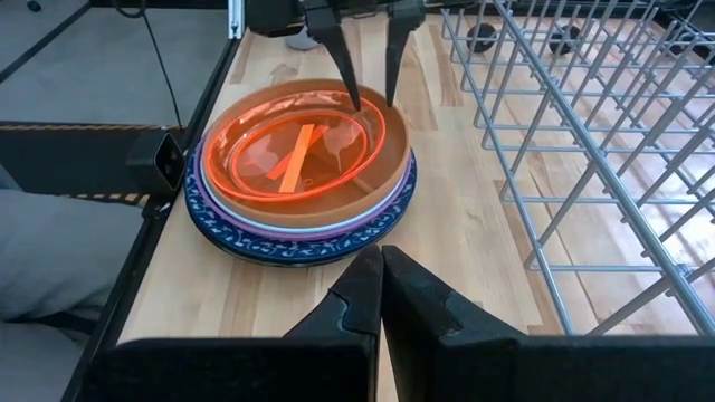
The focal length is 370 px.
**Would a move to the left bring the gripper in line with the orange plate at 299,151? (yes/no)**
yes

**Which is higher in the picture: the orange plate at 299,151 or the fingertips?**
the orange plate at 299,151

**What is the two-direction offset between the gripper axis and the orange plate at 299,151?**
2.4 inches to the left, 0.8 inches down

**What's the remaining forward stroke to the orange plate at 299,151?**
9.0 inches

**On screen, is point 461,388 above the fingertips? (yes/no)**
no

